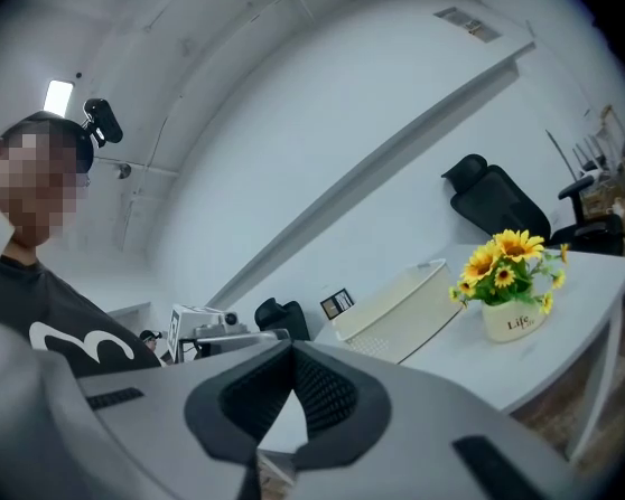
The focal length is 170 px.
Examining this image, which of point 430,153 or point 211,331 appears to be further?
point 430,153

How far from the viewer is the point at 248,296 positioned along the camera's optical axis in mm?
1465

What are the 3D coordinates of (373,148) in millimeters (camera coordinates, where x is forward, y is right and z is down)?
(919, 368, -610)

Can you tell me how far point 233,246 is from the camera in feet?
4.348

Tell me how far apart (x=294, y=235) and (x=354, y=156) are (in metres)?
0.684

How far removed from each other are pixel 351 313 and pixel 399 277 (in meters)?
0.231

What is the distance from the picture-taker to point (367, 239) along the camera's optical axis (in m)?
1.094

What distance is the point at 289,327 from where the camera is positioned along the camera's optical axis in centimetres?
113.2

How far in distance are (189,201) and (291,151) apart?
49.41 inches

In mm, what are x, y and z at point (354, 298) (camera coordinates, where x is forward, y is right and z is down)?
(1135, 293, 331)

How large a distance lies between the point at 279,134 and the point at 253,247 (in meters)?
0.884

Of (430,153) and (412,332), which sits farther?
(430,153)

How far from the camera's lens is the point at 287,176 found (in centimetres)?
112.6

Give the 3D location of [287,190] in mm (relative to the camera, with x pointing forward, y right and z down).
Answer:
(1130, -170, -409)

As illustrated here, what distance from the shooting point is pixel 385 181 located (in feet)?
3.390

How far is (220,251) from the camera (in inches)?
54.62

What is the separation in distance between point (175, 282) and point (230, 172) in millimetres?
1535

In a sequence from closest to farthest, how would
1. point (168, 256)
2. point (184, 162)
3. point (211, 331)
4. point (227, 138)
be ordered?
1. point (211, 331)
2. point (227, 138)
3. point (184, 162)
4. point (168, 256)

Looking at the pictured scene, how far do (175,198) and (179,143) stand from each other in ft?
2.129

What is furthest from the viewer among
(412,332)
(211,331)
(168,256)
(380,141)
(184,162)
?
(168,256)

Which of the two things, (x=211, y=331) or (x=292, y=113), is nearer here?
(x=211, y=331)

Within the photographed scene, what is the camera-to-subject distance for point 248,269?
1368 millimetres

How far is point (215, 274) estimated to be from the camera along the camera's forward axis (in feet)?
4.682
